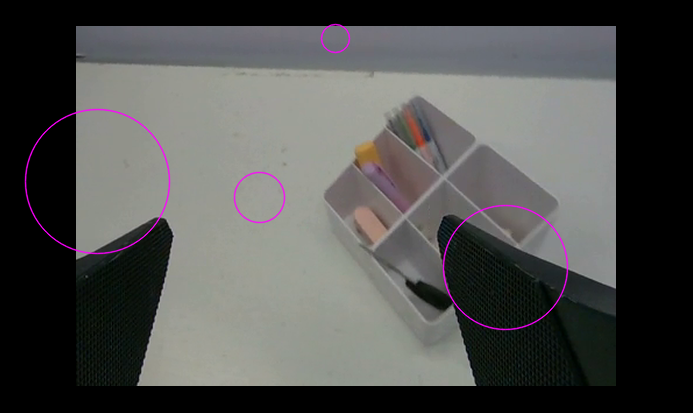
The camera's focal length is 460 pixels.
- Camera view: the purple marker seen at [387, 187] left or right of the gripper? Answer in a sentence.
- Relative to the end effector, the purple marker seen at [387, 187] falls on the right.
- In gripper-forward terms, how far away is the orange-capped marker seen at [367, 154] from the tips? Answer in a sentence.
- The axial distance from the jaws to the orange-capped marker seen at [367, 154] is 243 millimetres.
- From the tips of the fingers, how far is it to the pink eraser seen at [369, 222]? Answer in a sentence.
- Measured at the fingertips, my distance to the pink eraser seen at [369, 222] is 382 millimetres.
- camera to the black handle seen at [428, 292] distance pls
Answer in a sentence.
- Looking through the camera, the black handle seen at [428, 292] is about 443 millimetres away.
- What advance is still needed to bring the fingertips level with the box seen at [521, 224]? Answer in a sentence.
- The approach depth from the fingertips to the box seen at [521, 224] is about 159 millimetres.
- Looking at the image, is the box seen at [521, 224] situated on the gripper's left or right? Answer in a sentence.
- With the gripper as reference, the box seen at [521, 224] sits to the right.
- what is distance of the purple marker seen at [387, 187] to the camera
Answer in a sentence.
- The purple marker seen at [387, 187] has a depth from the camera of 493 millimetres.
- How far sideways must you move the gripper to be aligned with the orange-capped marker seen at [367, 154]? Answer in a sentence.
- I need to move sideways to line up with the orange-capped marker seen at [367, 154], and the move is 65 millimetres to the right.
